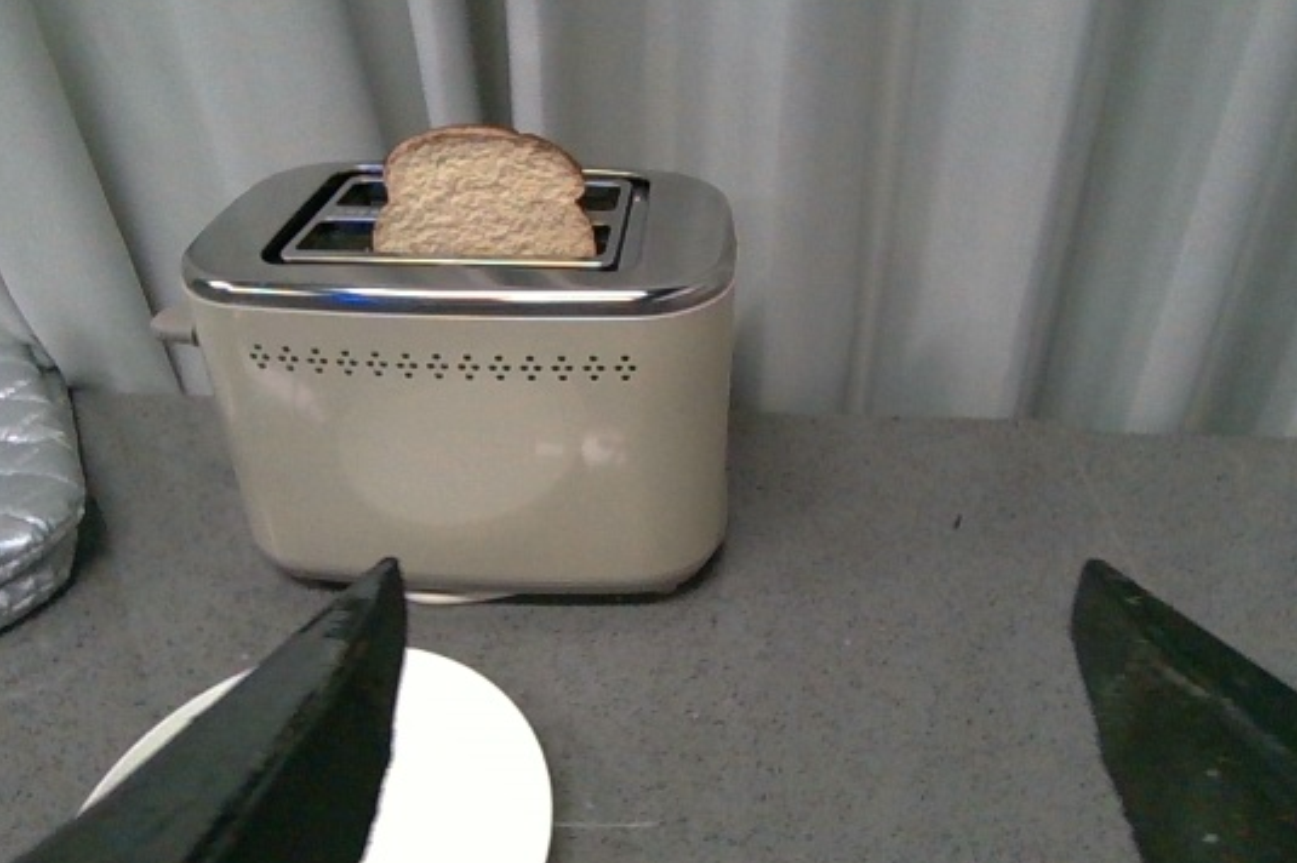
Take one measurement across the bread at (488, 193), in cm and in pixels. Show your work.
Actual size ≈ 9.3 cm
Edge pixels: (387, 191), (586, 195)
Size in pixels = sqrt((586 - 387)^2 + (195 - 191)^2) = 199 px
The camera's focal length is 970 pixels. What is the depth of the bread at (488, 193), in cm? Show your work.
Distance = focal length * actual size / size in pixels = 970 * 9.3 / 199 = 45.3 cm
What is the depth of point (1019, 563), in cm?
51.4
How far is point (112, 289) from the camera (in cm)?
63.1
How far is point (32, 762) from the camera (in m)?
0.416
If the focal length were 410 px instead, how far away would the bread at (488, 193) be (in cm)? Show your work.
Distance = focal length * actual size / size in pixels = 410 * 9.3 / 199 = 19.2 cm
